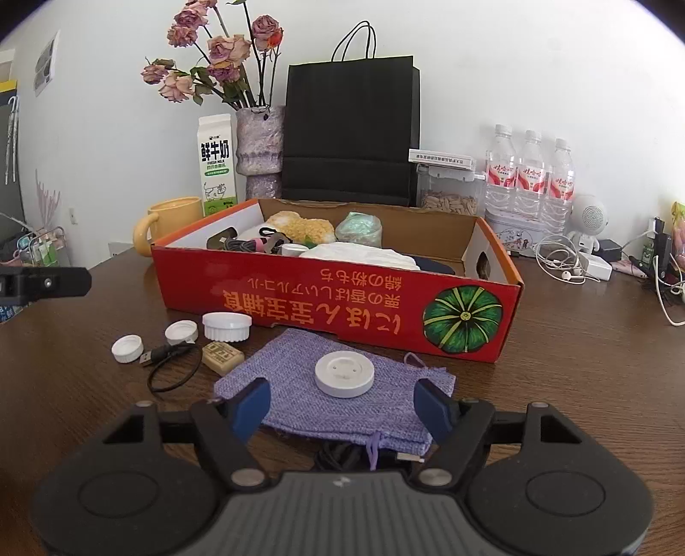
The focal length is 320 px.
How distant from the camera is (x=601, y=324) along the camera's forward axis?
0.288 metres

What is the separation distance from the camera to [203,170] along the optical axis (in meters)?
0.564

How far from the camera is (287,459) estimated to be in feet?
0.532

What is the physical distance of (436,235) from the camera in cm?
41.4

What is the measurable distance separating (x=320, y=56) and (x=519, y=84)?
423 mm

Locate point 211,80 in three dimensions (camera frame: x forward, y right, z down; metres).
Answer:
(0.526, -0.292, -0.508)

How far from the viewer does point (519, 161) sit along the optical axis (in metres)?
0.489

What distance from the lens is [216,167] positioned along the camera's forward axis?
56.8 centimetres

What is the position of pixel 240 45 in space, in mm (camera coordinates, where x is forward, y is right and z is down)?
(405, -186, -476)

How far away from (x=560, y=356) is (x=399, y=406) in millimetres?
177

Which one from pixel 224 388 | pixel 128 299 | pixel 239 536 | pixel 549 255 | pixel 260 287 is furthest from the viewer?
pixel 549 255

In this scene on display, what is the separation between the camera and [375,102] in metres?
0.470

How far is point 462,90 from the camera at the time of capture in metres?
0.489

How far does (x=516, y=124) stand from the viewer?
481 millimetres

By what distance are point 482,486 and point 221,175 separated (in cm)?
67.4

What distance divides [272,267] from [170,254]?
11.0cm

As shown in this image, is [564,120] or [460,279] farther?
[564,120]

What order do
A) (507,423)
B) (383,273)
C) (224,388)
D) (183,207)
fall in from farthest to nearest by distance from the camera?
(183,207), (383,273), (224,388), (507,423)

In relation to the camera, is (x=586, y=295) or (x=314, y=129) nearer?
(x=586, y=295)

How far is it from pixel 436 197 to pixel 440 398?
474 mm

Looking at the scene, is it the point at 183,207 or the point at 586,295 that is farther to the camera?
the point at 183,207

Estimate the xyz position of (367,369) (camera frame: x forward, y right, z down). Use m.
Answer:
(0.213, 0.016, 0.041)

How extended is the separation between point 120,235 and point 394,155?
1.114 metres
